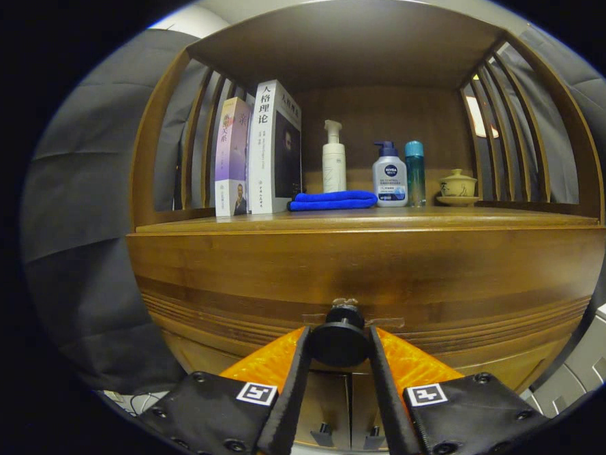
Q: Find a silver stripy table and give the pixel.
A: There isn't a silver stripy table in this view.
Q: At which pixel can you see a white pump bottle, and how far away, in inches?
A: (334, 159), 15.2 inches
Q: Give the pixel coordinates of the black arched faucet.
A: I can't see the black arched faucet here.
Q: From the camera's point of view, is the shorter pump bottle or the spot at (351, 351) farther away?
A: The shorter pump bottle
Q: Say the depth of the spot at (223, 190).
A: 12.9 inches
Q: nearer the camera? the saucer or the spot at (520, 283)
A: The spot at (520, 283)
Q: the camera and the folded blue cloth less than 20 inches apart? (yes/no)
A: Yes
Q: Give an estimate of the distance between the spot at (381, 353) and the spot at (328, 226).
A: 3.8 inches
